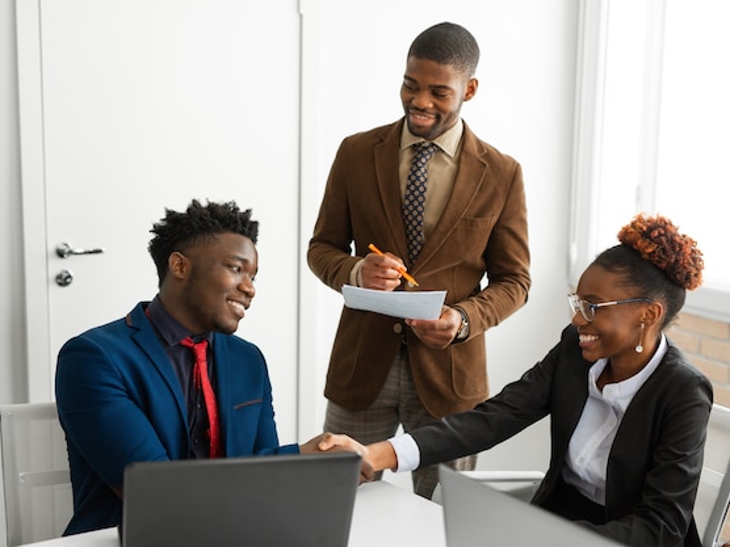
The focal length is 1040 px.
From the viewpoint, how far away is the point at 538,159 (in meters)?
3.97

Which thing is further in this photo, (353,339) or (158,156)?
(158,156)

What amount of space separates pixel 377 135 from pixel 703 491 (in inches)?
47.9

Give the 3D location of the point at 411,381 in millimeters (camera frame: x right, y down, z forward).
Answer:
(121, 279, 2695)

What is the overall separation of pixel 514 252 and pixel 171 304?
0.98 metres

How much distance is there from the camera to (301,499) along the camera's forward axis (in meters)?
1.49

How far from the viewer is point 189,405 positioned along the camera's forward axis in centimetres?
215

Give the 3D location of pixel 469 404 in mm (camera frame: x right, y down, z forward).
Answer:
(271, 341, 2698)

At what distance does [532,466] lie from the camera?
13.6 feet

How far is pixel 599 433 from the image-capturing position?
220cm

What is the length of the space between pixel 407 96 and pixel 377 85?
106cm

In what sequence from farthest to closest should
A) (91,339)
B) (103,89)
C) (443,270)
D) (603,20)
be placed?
(603,20) → (103,89) → (443,270) → (91,339)

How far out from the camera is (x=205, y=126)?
3.39 meters

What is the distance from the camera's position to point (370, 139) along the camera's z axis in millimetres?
2768

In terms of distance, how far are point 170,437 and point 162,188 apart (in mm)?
1421

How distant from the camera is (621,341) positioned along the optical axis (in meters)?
2.15

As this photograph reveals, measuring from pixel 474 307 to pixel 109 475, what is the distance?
3.37 feet

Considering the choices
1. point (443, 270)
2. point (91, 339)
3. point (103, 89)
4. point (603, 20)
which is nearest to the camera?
point (91, 339)

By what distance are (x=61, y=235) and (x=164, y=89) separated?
0.57 meters

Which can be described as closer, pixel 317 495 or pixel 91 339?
pixel 317 495

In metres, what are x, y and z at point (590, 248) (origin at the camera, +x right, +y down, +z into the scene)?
(0.85, -0.09, 3.93)

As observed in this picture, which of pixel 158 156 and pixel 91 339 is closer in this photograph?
pixel 91 339

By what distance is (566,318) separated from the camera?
4.05 meters
